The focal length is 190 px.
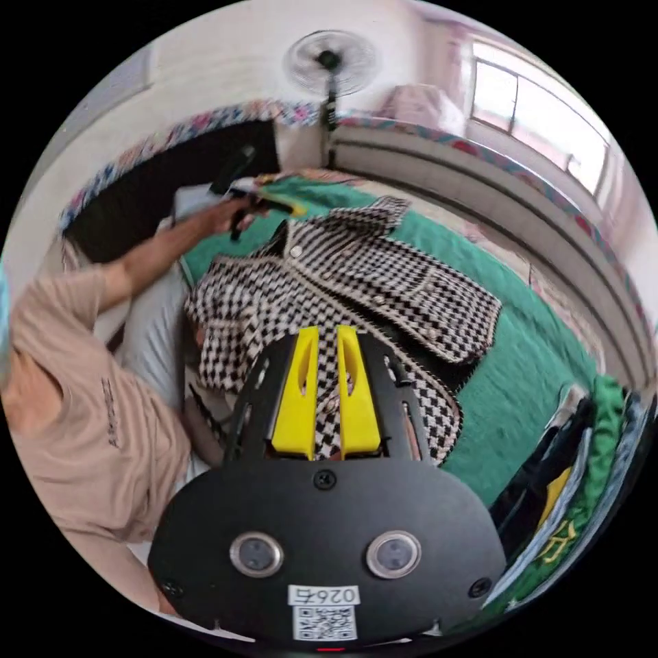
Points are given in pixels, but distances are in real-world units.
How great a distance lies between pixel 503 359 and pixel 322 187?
42.97 inches

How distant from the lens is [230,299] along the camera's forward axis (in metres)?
0.406

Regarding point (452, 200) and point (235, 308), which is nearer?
point (235, 308)

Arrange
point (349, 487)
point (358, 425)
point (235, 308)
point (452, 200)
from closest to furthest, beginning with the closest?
point (349, 487), point (358, 425), point (235, 308), point (452, 200)

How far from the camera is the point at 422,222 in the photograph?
0.648 metres

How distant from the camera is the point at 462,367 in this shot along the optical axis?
0.362m

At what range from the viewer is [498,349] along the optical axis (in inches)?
15.01

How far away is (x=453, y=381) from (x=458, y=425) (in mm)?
96

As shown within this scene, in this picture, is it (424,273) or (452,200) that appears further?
(452,200)

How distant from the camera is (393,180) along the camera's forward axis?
1.236m

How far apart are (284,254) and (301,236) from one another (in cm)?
9.0

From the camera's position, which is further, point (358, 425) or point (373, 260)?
point (373, 260)

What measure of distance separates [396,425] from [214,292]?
0.515 metres

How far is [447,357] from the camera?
1.184 ft

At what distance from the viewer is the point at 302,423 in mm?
67

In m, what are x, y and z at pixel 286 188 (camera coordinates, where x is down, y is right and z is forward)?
(-0.822, -0.261, 0.907)

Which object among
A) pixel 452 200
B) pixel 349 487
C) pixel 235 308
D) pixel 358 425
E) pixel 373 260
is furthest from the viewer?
pixel 452 200

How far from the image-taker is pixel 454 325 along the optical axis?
401 millimetres

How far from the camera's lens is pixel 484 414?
310 mm

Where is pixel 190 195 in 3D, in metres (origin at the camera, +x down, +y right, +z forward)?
(-0.729, -0.753, 0.703)

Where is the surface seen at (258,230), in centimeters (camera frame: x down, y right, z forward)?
(-41.1, -29.9, 68.0)

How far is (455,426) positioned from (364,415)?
32.9 centimetres

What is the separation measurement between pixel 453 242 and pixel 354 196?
507 millimetres
